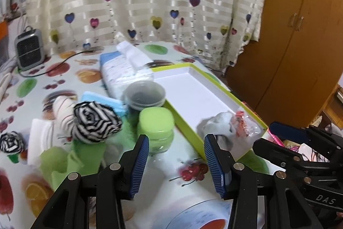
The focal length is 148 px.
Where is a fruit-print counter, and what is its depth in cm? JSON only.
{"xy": [166, 179], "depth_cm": 19.4}
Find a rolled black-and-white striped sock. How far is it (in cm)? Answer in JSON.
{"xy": [96, 122], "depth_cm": 16.9}
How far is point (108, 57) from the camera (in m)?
0.306
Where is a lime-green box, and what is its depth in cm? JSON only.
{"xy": [188, 126], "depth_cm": 23.9}
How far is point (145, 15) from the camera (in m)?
0.623
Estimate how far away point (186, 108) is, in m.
0.315
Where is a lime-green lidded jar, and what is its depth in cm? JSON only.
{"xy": [156, 126], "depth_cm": 19.2}
